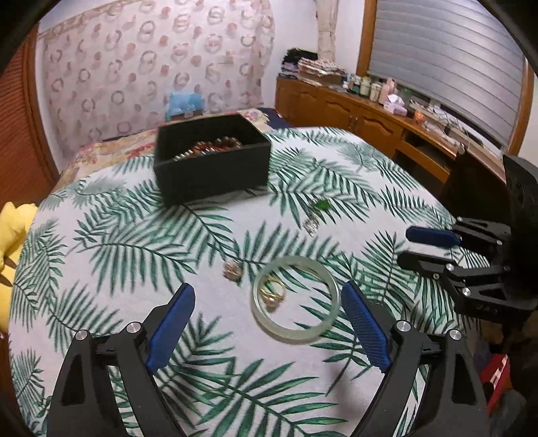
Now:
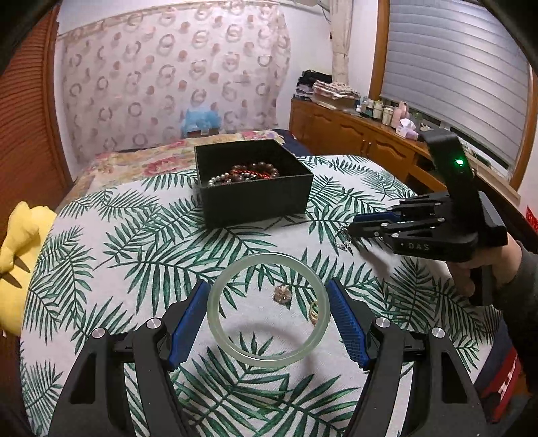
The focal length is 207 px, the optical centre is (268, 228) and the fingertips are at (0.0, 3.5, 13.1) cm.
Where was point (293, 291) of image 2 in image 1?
[245, 267]
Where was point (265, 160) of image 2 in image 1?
[230, 135]
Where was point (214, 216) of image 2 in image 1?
[170, 193]
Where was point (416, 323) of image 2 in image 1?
[390, 304]
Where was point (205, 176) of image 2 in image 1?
[168, 155]
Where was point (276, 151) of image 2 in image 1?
[241, 125]
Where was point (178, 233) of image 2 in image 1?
[139, 213]
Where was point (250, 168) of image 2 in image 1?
[215, 144]
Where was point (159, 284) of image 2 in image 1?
[118, 265]
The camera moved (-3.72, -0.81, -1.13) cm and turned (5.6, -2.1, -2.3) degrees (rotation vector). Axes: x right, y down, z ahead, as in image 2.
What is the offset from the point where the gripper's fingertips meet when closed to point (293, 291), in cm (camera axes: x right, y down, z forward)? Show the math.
Same point in image 1: (245, 267)
Lens distortion: small
With the camera's turn undone = (245, 267) rotated by (-5.6, 2.1, 2.3) degrees = (250, 287)
Disparity in x = 250 - 293 = -43 px
Pixels from centre = 250 - 268 = -18 px
Depth = (focal length · move right - pixels from centre · move ahead) / disparity = (207 · (-3.72) - (-18) · (-1.13)) / (-43) = (-770.04 - 20.34) / (-43) = -790.38 / (-43) = 18.4 cm
Right of the camera ≈ 2.3 cm
Down from the camera ≈ 5.8 cm
Offset = (right, down, depth) - fingertips = (2.3, 5.8, 18.4) - (0.0, 3.5, 13.1) = (2.3, 2.3, 5.3) cm
Between the fingers? no
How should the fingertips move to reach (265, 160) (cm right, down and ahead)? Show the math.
Same point in image 1: (230, 135)
Lens distortion: too large to triangulate
Depth ≈ 32.4 cm
Right of the camera ≈ -0.5 cm
Down from the camera ≈ -11.1 cm
Offset = (right, down, depth) - fingertips = (-0.5, -11.1, 32.4) - (0.0, 3.5, 13.1) = (-0.5, -14.6, 19.3) cm
Between the fingers? no
